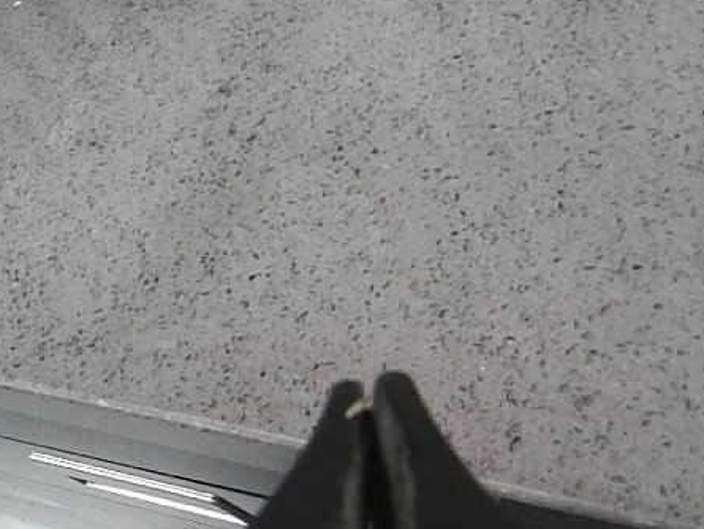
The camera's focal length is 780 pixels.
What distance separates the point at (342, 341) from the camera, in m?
0.259 m.
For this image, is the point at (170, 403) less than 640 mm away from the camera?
yes
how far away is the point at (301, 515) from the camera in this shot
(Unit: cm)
Close to 7.9 cm.
